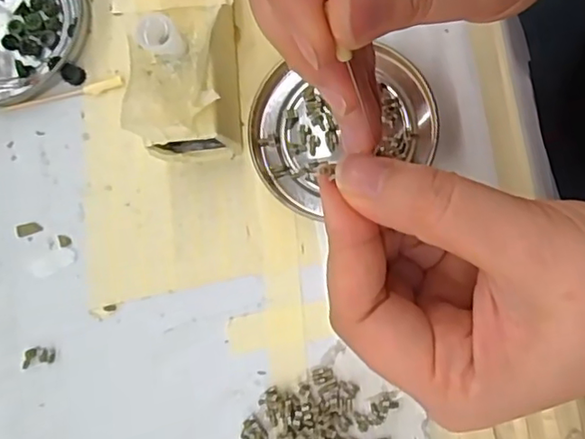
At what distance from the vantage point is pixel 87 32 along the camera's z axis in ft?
0.949

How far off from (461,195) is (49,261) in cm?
20.1

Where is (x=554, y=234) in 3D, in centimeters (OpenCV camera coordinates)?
(6.9, 0.4, 14.7)

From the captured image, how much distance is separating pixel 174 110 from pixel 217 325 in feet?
0.302

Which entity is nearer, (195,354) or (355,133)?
(355,133)

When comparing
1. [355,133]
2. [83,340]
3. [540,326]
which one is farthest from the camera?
[83,340]

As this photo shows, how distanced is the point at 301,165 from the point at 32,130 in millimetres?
124

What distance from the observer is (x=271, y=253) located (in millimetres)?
263

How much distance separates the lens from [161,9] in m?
0.245

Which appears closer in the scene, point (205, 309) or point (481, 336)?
point (481, 336)

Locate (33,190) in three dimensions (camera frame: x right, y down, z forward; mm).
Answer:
(-111, -16, 291)

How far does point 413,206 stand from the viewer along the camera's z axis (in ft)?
0.508

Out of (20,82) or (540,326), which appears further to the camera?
(20,82)

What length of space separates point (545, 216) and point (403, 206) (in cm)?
3.8

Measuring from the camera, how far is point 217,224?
0.888 ft

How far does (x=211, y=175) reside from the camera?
10.70 inches

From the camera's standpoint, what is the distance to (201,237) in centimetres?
27.2

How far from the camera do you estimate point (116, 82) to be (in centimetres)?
28.2

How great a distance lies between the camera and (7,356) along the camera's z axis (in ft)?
0.945

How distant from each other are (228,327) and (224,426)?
3.9 cm

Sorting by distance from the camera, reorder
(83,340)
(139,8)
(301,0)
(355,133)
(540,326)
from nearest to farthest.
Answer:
1. (301,0)
2. (540,326)
3. (355,133)
4. (139,8)
5. (83,340)

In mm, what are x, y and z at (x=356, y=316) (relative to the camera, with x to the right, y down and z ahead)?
(19, 26, 168)

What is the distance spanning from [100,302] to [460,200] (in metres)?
0.182
